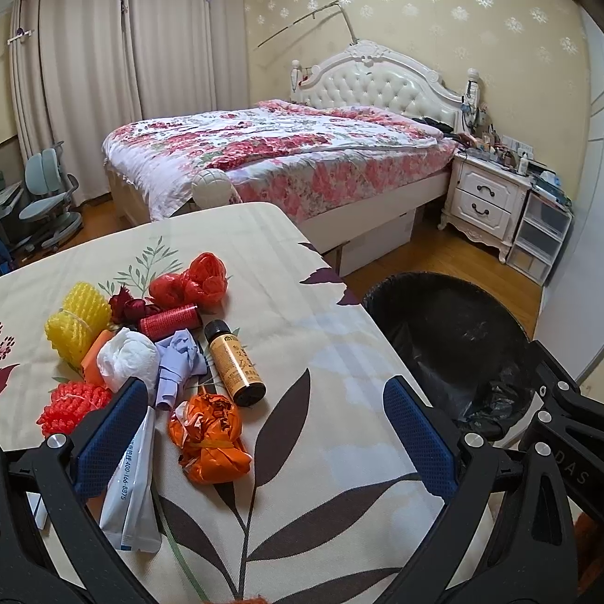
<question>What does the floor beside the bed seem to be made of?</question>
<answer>Wood or wood laminate</answer>
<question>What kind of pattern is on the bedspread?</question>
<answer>Floral</answer>
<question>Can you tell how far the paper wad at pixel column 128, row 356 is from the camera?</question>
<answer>0.176 m or so.</answer>
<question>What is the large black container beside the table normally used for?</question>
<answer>Holding trash</answer>
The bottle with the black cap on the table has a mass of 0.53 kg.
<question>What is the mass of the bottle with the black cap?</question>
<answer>The bottle with the black cap has a mass of 0.53 kg.</answer>
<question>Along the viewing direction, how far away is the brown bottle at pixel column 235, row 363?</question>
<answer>I'd estimate 0.189 m.</answer>
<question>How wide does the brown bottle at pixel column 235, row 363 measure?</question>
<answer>Maybe 0.023 m.</answer>
